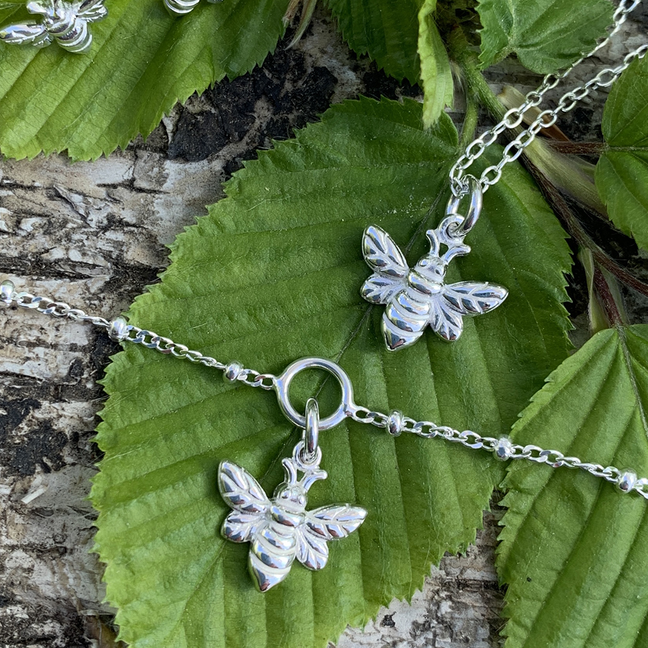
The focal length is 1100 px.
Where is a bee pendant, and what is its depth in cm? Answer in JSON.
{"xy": [427, 279], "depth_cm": 10.6}
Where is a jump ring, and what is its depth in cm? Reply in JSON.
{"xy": [317, 365], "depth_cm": 10.7}
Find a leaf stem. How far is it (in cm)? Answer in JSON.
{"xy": [593, 247], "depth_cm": 11.1}
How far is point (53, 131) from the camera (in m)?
0.110
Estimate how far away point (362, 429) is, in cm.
10.8
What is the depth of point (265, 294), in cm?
10.8
